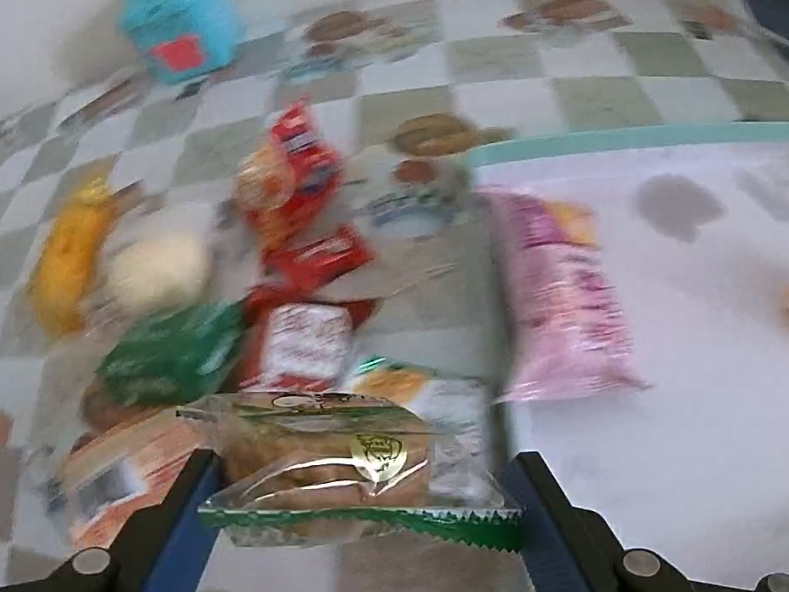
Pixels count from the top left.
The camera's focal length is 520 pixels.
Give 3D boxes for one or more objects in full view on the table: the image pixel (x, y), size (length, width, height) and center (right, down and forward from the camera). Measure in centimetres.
- green snack package: [182, 356], [7.2, 4.5, 4.3], [-10.2, 3.3, 23.4] cm
- red candy wrapper: [294, 342], [5.4, 4.8, 3.2], [-3.7, 2.4, 23.3] cm
- red candy wrapper: [283, 186], [6.0, 5.6, 4.4], [-5.7, -5.9, 28.0] cm

